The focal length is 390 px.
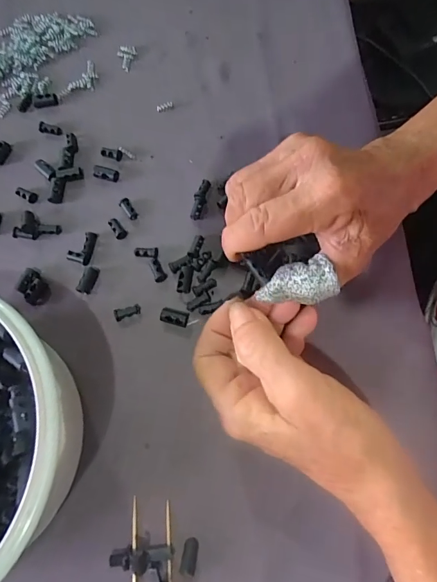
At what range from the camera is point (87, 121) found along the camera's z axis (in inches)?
12.61

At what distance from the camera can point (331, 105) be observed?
321 millimetres

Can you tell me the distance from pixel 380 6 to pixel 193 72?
370 mm

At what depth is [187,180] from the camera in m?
0.30

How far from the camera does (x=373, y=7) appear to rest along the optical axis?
527mm

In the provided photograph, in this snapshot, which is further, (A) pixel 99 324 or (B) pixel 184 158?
(B) pixel 184 158

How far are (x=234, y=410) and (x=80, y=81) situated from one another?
0.30 meters

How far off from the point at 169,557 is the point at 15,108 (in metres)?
0.35

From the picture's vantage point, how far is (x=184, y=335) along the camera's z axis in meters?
0.27

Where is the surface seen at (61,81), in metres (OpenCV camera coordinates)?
(-0.133, -0.177, 0.330)

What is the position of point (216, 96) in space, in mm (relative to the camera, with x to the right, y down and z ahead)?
(-1, -161, 322)

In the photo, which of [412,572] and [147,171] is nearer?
[412,572]

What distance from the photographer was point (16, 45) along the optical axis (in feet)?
1.11

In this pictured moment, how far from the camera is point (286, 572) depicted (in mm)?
223

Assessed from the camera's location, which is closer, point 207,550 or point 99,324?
point 207,550

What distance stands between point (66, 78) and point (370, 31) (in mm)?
396

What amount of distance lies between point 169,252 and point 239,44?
0.672ft

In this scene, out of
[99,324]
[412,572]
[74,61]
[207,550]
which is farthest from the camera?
[74,61]

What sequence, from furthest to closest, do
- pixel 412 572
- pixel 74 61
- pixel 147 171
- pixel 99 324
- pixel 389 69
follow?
pixel 389 69 > pixel 74 61 > pixel 147 171 > pixel 99 324 > pixel 412 572

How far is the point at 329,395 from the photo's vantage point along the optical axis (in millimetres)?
173

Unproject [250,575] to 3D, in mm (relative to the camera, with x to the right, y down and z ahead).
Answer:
(18, 162, 222)

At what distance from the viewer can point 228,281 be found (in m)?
0.28

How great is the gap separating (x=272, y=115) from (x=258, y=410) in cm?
24.1
